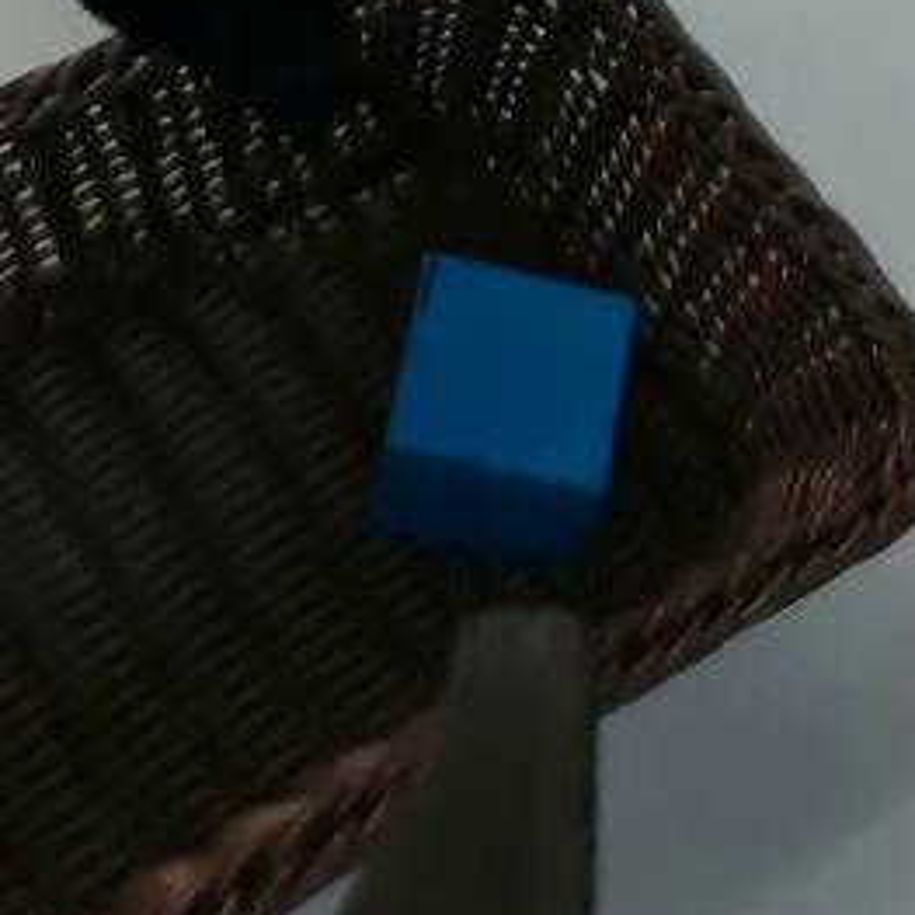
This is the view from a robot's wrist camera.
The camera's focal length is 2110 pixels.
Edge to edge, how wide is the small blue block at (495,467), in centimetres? 4.9
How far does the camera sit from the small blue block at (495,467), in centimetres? 46.2
